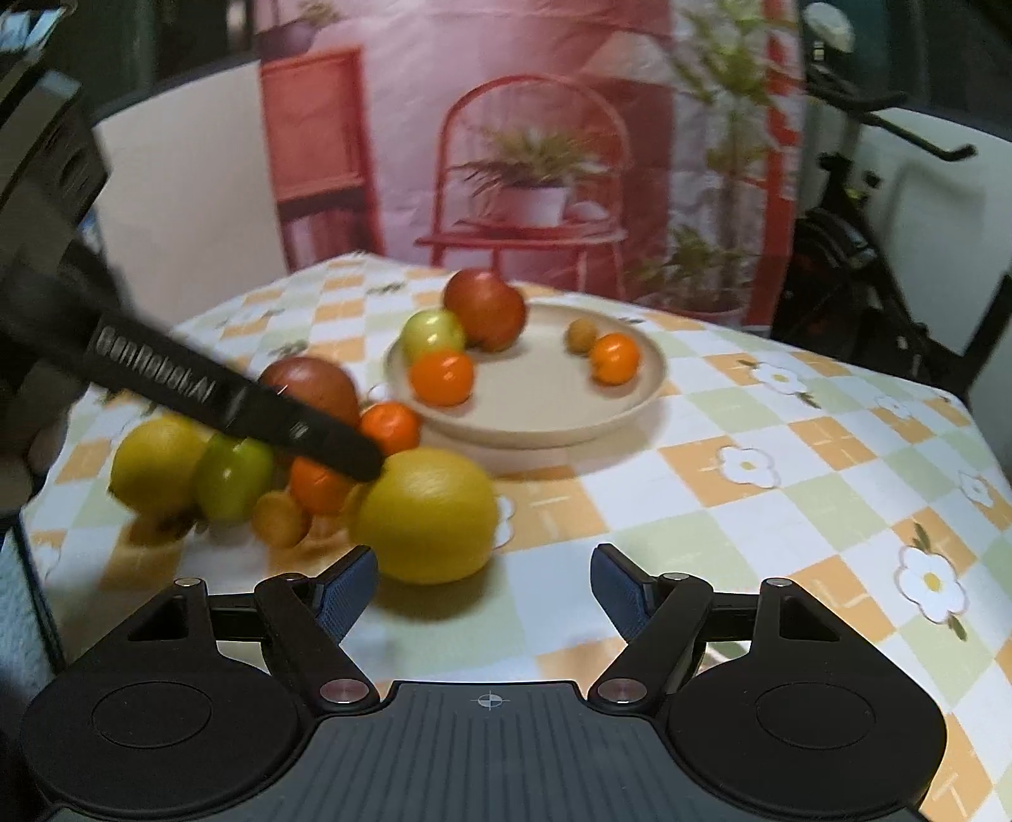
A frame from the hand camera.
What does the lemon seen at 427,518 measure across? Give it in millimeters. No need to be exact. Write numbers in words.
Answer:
sixty millimetres
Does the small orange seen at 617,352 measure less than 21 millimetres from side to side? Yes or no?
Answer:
no
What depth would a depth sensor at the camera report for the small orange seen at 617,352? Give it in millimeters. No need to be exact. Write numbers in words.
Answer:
three hundred twelve millimetres
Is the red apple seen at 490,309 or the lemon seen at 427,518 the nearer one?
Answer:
the lemon
